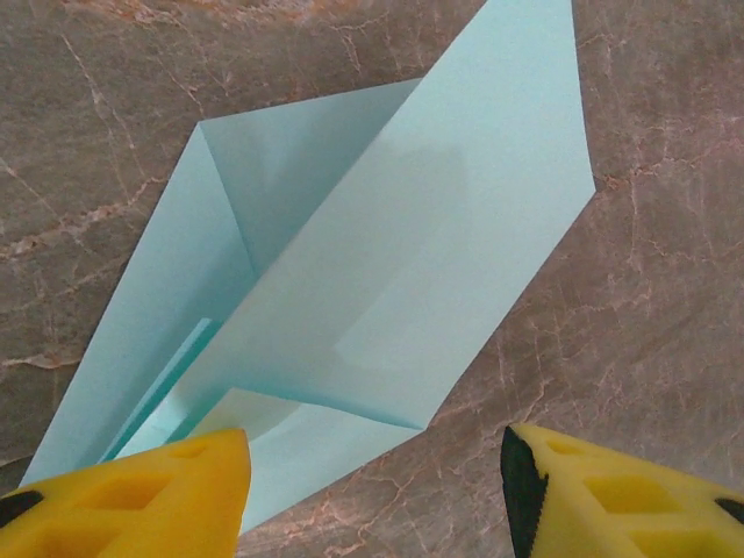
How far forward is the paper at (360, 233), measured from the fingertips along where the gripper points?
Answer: 0.9 in
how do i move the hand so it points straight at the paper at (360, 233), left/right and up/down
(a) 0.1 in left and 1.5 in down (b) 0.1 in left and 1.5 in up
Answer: b
